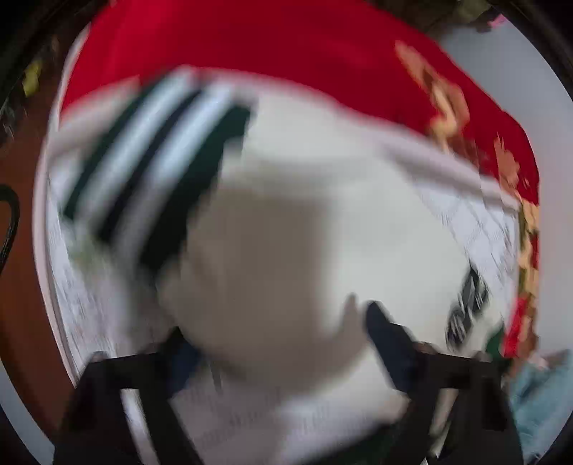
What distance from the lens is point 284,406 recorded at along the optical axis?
10.9cm

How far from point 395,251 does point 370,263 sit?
2.2 centimetres

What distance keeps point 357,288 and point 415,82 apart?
0.219 meters

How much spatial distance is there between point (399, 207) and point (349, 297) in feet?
0.222

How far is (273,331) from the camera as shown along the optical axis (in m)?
0.105

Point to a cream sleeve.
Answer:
(272, 250)

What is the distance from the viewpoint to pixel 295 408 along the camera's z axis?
0.111 meters

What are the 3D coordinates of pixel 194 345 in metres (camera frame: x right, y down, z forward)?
(-0.044, 0.049, 0.089)

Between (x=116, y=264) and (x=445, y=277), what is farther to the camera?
(x=445, y=277)

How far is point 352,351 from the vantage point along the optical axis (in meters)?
0.125

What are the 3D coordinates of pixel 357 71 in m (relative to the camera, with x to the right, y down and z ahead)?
(0.057, -0.138, 0.130)

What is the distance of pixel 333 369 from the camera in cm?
12.1

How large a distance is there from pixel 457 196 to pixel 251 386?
0.253 meters

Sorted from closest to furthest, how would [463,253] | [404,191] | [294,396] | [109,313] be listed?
[109,313] < [294,396] < [404,191] < [463,253]

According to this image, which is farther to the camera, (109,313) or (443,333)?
(443,333)

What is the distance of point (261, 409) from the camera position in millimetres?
107

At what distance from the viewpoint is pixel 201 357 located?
96mm

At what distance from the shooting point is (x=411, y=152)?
5.87 inches
